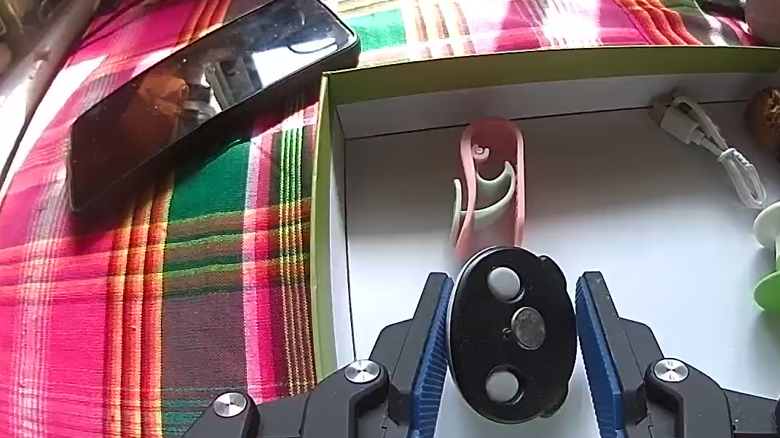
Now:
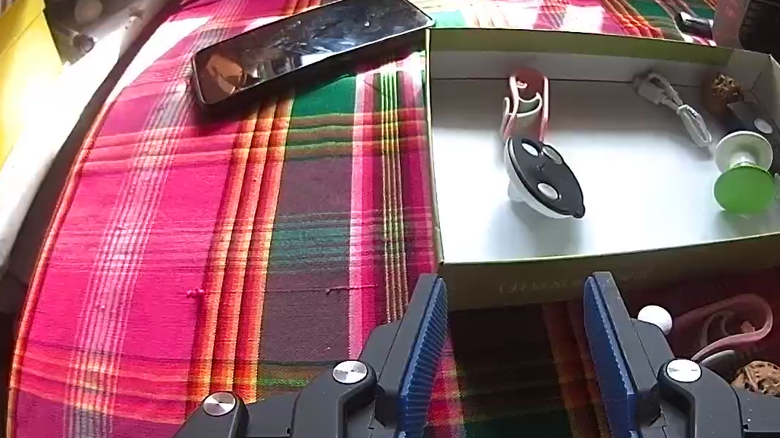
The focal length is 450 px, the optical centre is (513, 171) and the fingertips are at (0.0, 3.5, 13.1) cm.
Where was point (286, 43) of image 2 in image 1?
[170, 96]
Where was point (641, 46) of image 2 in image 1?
[661, 58]
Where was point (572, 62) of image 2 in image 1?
[561, 91]
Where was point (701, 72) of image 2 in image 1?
[744, 83]
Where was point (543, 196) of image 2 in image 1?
[492, 401]
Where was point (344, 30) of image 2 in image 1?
[240, 65]
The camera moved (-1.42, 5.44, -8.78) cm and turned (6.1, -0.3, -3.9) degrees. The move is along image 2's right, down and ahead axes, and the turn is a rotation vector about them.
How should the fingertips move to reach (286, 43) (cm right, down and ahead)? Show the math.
Match in image 1: (170, 96)
Lens distortion: too large to triangulate
Depth ≈ 25.4 cm
Right of the camera ≈ -14.6 cm
Down from the camera ≈ -8.2 cm
From the fingertips = (right, down, depth) − fingertips = (-14.6, -8.2, 25.4) − (0.0, 3.5, 13.1) = (-14.6, -11.7, 12.3) cm
Between the fingers? no
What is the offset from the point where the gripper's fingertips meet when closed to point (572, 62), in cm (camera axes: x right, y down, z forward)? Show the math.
Match in image 1: (561, 91)
Lens distortion: small
With the camera's turn undone = (561, 91) rotated by (-6.1, 0.3, 3.9) degrees = (566, 143)
Parallax in y = 143 − 62 = 81 px
Pixels from centre = 143 − 171 = -28 px
Depth = (focal length × move down − pixels from centre × move ahead) / parallax = (450 × 5.44 − (-28) × (-8.78)) / 81 = (2448 − 245.84) / 81 = 2202.16 / 81 = 27.2 cm
Right of the camera ≈ 3.7 cm
Down from the camera ≈ -6.7 cm
From the fingertips = (right, down, depth) − fingertips = (3.7, -6.7, 27.2) − (0.0, 3.5, 13.1) = (3.7, -10.2, 14.1) cm
Between the fingers? no
